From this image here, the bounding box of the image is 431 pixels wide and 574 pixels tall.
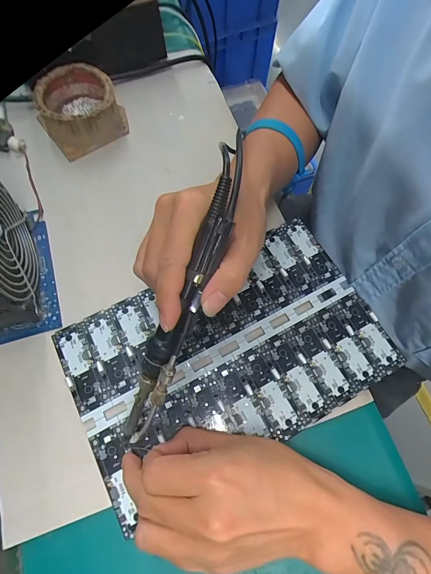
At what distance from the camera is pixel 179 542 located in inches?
7.52

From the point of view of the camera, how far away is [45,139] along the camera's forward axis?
0.373m

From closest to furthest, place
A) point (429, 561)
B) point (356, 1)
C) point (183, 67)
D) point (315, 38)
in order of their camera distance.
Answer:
point (429, 561)
point (356, 1)
point (315, 38)
point (183, 67)

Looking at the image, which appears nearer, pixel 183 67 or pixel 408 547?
pixel 408 547

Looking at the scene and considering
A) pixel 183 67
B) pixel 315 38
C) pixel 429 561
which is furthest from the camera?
pixel 183 67

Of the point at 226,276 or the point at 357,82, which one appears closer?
the point at 226,276

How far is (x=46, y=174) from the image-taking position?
1.164 ft

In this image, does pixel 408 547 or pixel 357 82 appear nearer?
pixel 408 547

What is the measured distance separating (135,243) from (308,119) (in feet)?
0.776

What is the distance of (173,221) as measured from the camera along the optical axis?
0.716 ft

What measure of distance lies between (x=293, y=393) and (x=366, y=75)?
283 millimetres

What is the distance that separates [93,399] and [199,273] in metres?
0.151

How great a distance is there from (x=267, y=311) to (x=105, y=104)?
0.932 feet

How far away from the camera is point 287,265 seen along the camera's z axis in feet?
1.074

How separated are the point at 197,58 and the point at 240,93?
2.390 ft

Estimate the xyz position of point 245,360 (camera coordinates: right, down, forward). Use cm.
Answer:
(2.7, 6.7, 29.0)

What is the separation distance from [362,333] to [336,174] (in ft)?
0.571

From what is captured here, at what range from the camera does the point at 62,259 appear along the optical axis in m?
0.322

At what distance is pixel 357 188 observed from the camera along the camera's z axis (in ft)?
1.056

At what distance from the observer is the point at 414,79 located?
229 mm

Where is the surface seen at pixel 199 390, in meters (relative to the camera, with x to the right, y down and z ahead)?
(-0.014, 0.090, 0.279)

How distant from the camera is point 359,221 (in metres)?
0.337

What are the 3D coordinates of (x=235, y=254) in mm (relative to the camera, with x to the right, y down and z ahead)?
(14, -23, 226)
